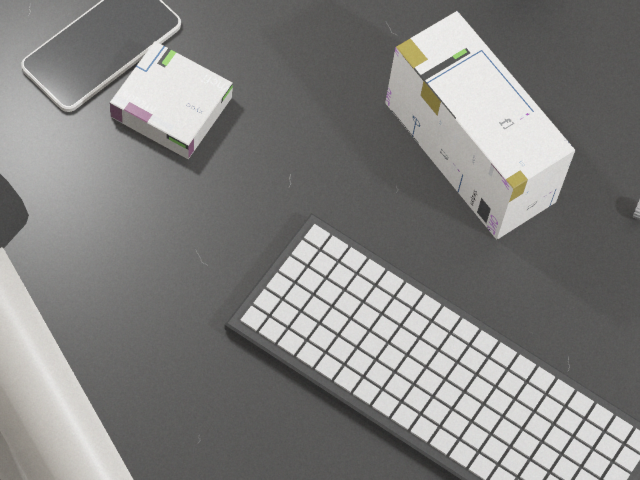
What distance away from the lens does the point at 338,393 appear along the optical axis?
5.476ft

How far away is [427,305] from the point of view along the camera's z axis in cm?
170.6

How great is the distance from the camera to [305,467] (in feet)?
5.425

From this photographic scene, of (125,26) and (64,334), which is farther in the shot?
(125,26)

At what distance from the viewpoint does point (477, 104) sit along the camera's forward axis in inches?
67.04

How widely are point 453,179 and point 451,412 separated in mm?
220

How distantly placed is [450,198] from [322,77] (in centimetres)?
16.4

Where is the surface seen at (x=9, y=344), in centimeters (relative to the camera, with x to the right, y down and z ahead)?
(-17.8, 6.0, 115.6)

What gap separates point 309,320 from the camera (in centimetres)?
169.3

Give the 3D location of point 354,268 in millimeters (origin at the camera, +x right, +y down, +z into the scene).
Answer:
(29, 24, 1717)

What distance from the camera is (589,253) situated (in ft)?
5.765

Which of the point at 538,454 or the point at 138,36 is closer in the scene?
the point at 538,454

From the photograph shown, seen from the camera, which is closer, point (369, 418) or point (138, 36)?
point (369, 418)

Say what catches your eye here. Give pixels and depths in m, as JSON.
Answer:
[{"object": "phone", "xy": [98, 49], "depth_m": 1.807}]

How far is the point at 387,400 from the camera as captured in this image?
1666mm

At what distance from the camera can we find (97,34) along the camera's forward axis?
181.3cm

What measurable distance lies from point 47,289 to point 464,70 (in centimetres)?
40.1

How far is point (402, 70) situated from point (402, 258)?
0.162m
